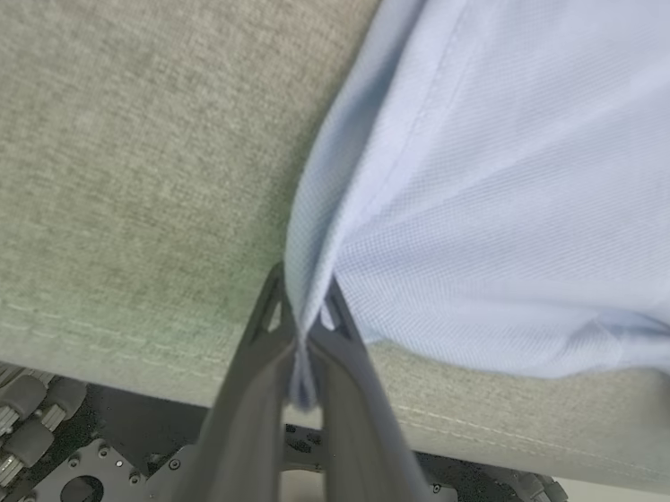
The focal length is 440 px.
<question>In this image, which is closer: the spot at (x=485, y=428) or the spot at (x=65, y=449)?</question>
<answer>The spot at (x=485, y=428)</answer>
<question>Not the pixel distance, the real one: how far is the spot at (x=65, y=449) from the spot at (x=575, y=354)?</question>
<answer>28.9 cm</answer>
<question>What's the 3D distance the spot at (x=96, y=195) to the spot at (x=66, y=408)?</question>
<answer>24.1 cm</answer>
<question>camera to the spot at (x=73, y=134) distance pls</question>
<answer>7.9 cm</answer>
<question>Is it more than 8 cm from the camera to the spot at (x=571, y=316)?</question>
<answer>Yes</answer>
